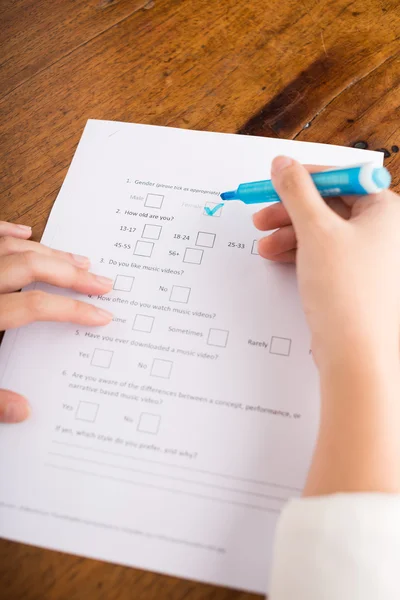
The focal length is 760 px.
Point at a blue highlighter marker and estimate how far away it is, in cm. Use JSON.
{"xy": [323, 185], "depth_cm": 50.9}
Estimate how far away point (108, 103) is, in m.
0.65
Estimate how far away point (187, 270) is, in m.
0.57
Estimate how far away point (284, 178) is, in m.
0.51
